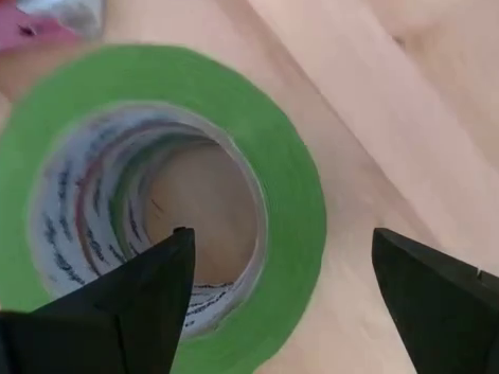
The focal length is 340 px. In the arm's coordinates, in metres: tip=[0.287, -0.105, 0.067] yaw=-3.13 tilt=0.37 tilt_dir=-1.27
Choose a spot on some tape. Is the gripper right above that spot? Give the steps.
Tape: at (141, 102)
Going straight down, the gripper lands at: (287, 246)
Error right in the picture ≈ -0.044 m
Error up in the picture ≈ 0.046 m
Picture right, in the arm's axes = (cos(yaw), sin(yaw)) = (cos(-3.13), sin(-3.13)) = (-1.000, -0.012)
Picture up, in the arm's axes = (-sin(yaw), cos(yaw)) = (0.012, -1.000)
Move = error right × picture right + error up × picture up = -0.044 × (-1.000, -0.012) + 0.046 × (0.012, -1.000) = (0.045, -0.045) m
New position = tip + move = (0.287, -0.105) + (0.045, -0.045) = (0.332, -0.150) m
Distance to move = √(0.045² + (-0.045)²) = 0.064 m
Lined up (within 0.02 m)? 0.064 ≥ 0.02, so no
